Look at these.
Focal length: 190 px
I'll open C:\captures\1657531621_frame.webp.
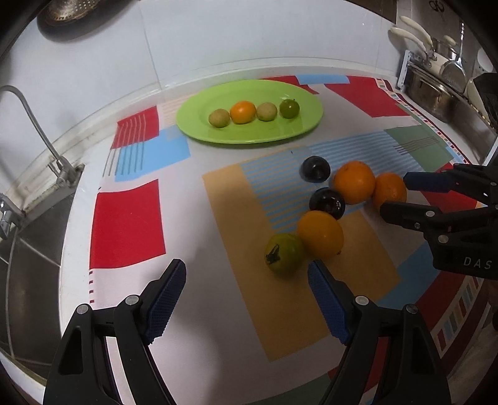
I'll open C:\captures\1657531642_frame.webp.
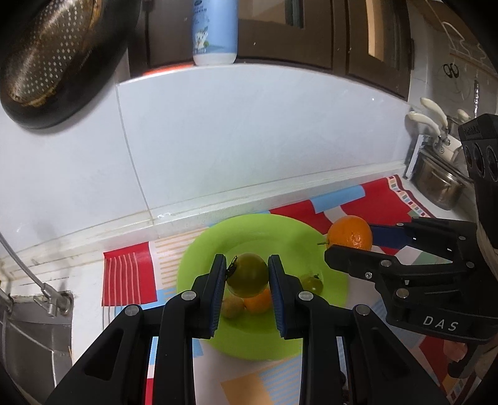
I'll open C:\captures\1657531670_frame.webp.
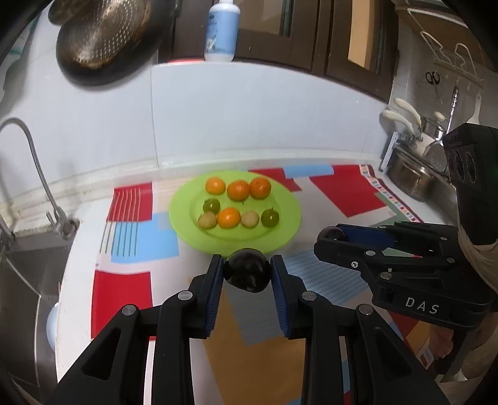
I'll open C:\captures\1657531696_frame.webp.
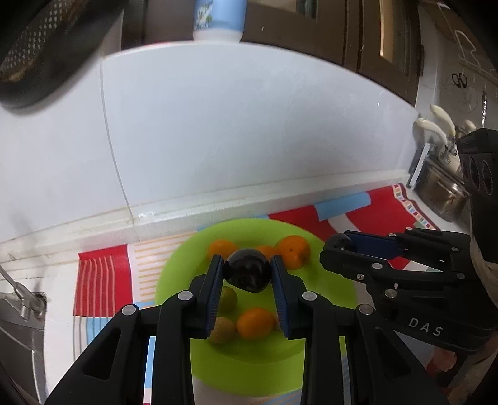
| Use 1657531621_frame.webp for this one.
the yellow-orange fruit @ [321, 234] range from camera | 12.1 centimeters. |
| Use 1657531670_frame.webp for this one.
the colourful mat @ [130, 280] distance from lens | 20.3 centimeters. |
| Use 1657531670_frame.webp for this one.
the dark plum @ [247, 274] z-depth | 10.7 centimeters. |
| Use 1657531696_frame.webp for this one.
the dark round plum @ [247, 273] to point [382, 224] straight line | 32.7 centimeters. |
